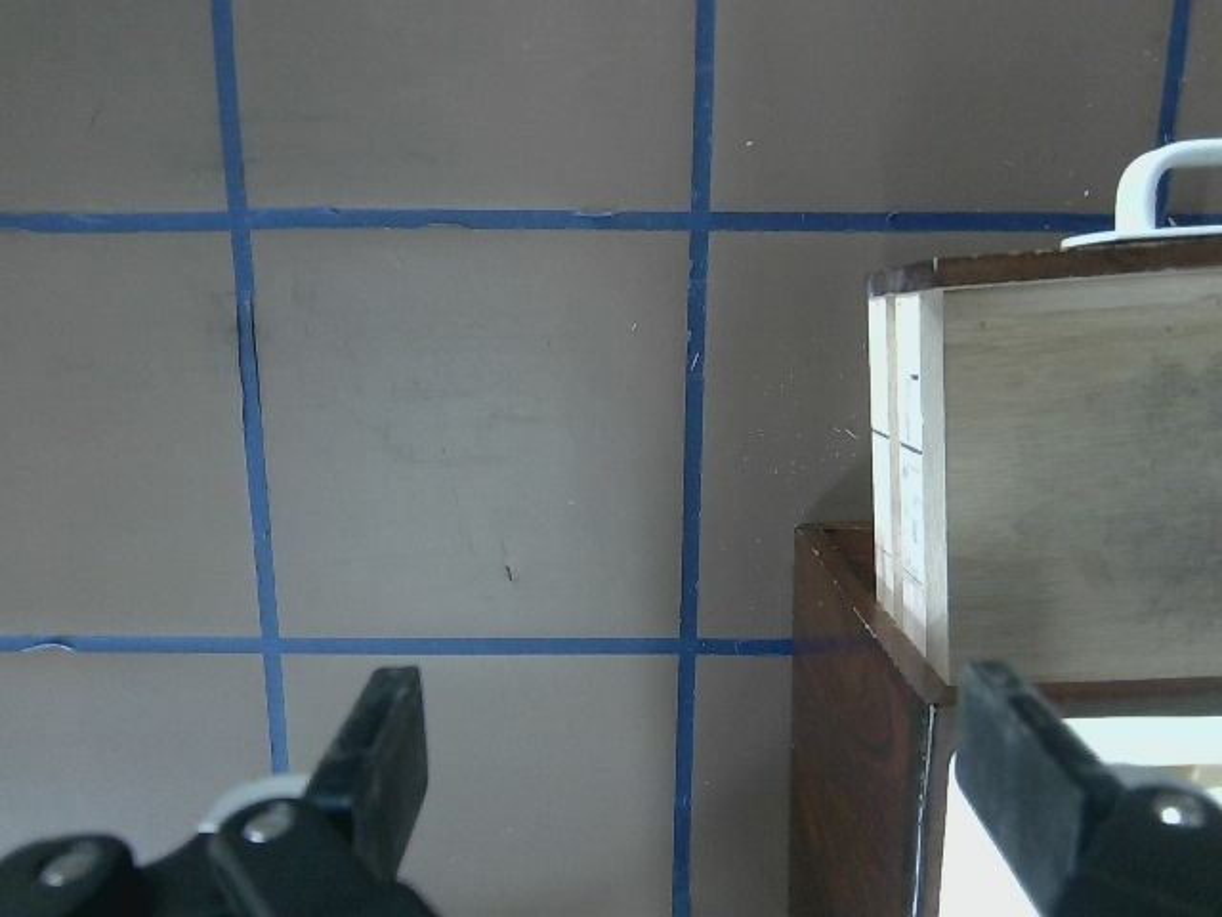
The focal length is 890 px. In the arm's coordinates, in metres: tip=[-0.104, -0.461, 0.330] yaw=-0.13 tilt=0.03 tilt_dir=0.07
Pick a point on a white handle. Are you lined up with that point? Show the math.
White handle: at (1190, 153)
Going straight down, the gripper lands at: (644, 405)
Error right in the image ≈ 0.191 m
Error up in the image ≈ 0.109 m
Image right, in the arm's axes = (cos(yaw), sin(yaw)) = (cos(-0.13), sin(-0.13)) = (0.992, -0.130)
Image up, in the arm's axes = (-sin(yaw), cos(yaw)) = (0.130, 0.992)
Move = error right * image right + error up * image up = 0.191 * (0.992, -0.130) + 0.109 * (0.130, 0.992) = (0.204, 0.083) m
Goal = tip + move = (-0.104, -0.461) + (0.204, 0.083) = (0.100, -0.378) m
Length of the move = sqrt(0.204^2 + 0.083^2) = 0.220 m
Lined up (within 0.02 m)? 0.220 >= 0.02, so no
